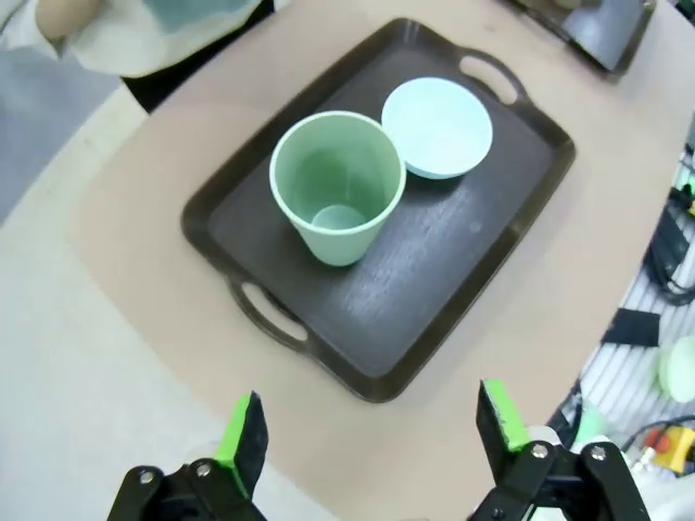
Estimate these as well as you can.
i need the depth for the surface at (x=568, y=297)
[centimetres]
Somewhere near 40.3 centimetres.
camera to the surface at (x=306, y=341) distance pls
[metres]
Roughly 0.370 metres from the viewpoint.
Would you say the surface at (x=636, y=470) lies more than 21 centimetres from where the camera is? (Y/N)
Y
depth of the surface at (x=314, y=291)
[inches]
I'd say 15.5 inches.
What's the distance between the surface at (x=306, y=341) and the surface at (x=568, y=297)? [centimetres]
Straight line: 29.5 centimetres.
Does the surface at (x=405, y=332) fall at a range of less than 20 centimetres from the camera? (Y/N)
N
